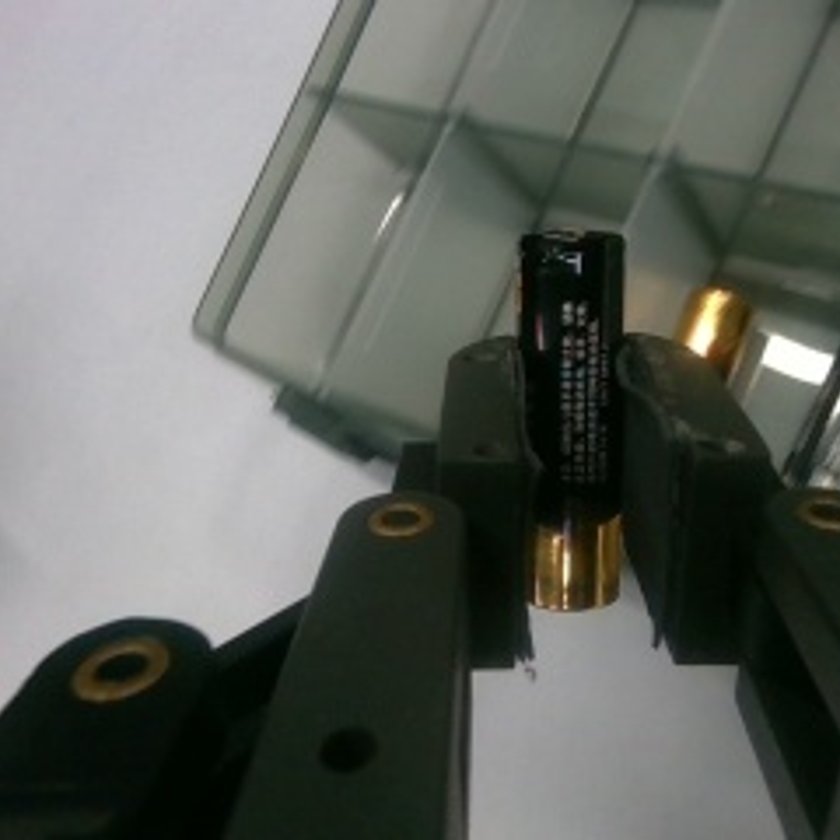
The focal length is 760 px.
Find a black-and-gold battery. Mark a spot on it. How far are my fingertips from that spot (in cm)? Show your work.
Where the fingertips would meet: at (573, 464), depth ≈ 11.2 cm
Black-and-gold battery: at (568, 257), depth ≈ 9.1 cm
Ahead = object depth - fingertip depth = 9.1 - 11.2 = -2.1 cm
Right of the fingertips ≈ -0.2 cm
Down from the fingertips ≈ -2.6 cm
Total distance = sqrt(ahead^2 + right^2 + down^2) = sqrt((-2.1)^2 + (-0.2)^2 + (-2.6)^2) = 3.3 cm
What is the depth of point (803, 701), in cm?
7.3
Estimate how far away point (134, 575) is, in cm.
23.4
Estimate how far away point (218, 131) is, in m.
0.266
